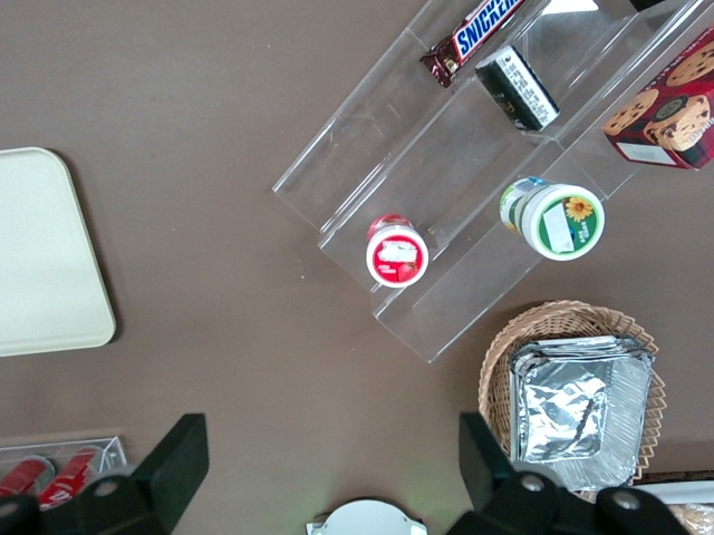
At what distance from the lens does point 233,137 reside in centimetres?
51.2

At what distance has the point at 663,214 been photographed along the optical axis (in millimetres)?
537

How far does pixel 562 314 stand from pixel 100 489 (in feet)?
1.789

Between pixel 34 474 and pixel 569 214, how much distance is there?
76.9 centimetres

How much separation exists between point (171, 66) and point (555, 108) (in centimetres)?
41.5

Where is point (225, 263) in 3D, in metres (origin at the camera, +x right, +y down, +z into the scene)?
(-0.177, -0.006, 0.559)

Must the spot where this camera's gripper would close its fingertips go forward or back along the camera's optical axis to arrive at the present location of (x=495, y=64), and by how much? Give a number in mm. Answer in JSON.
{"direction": "forward", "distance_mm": 203}

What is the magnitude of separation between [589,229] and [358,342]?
356 millimetres

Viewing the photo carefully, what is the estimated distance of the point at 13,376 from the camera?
610 mm

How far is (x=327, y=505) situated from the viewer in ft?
2.221

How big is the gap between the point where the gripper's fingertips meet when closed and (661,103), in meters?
0.332

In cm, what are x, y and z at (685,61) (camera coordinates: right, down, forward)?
(24.8, -15.9, 32.7)

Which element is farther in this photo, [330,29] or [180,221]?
[180,221]

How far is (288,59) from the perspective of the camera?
0.486 meters

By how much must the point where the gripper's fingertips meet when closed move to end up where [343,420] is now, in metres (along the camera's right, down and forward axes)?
(-0.018, 0.171, 0.475)

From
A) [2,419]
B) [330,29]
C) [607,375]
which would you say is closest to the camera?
[330,29]

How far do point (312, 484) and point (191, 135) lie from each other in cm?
53.5

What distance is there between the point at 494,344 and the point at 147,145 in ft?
1.635

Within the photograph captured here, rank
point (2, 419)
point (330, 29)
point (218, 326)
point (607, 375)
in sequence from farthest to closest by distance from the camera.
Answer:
point (2, 419) → point (218, 326) → point (607, 375) → point (330, 29)

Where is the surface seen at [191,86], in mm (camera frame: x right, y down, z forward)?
(-198, -211, 495)

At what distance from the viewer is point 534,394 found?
1.699ft

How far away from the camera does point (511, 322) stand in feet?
1.835

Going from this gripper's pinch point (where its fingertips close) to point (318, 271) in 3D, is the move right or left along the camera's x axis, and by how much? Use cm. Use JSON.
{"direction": "left", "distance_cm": 4.7}

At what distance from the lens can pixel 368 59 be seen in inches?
19.14

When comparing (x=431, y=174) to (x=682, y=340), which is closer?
(x=431, y=174)

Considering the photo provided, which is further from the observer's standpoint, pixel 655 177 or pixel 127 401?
pixel 127 401

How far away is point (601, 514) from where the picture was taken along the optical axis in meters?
0.089
